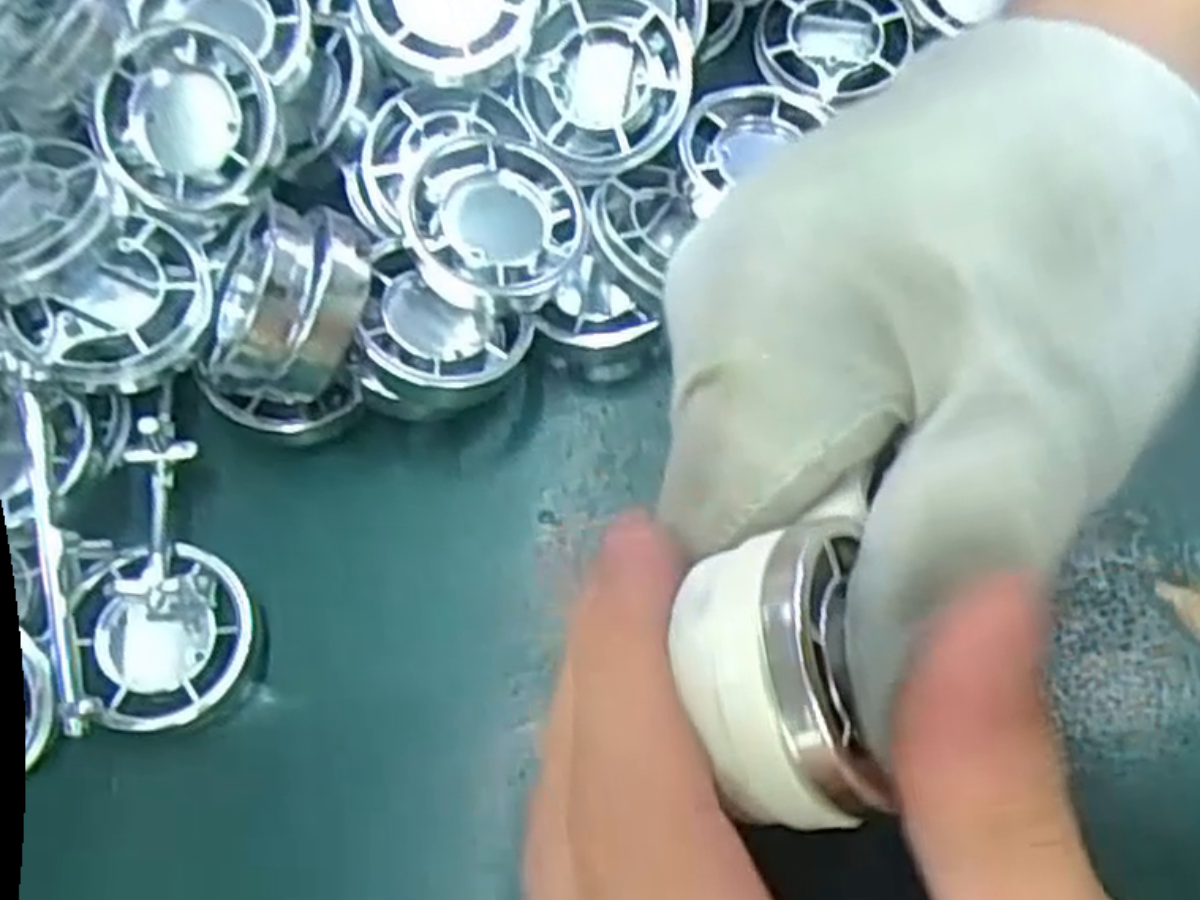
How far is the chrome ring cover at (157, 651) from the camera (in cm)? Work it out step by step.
Edge pixels: (172, 544), (172, 732)
Physical size ≈ 3.8 cm
Apparent size = 732 - 544 = 188 px
Focal length ≈ 1130 px
Distance from the camera = focal length × physical size / apparent size = 1130 × 3.8 / 188 = 22.8 cm
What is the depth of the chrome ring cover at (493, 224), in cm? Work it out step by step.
Edge pixels: (401, 225), (587, 225)
Physical size ≈ 4.0 cm
Apparent size = 587 - 401 = 186 px
Distance from the camera = focal length × physical size / apparent size = 1130 × 4.0 / 186 = 24.3 cm
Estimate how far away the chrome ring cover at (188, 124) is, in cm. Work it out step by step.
Edge pixels: (188, 23), (188, 223)
Physical size ≈ 4.3 cm
Apparent size = 223 - 23 = 200 px
Distance from the camera = focal length × physical size / apparent size = 1130 × 4.3 / 200 = 24.3 cm
